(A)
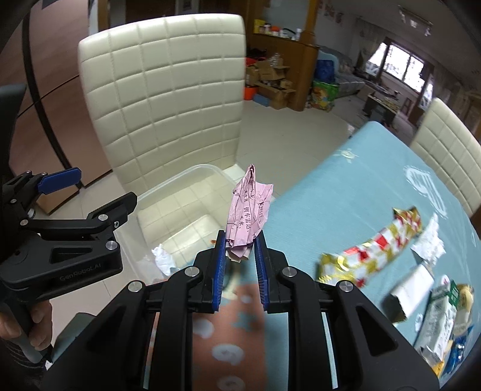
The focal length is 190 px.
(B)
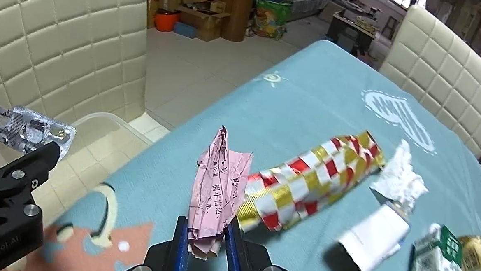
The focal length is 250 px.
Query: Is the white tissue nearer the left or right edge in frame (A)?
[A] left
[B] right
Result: [A]
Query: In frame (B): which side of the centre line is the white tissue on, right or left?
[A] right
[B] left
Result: [A]
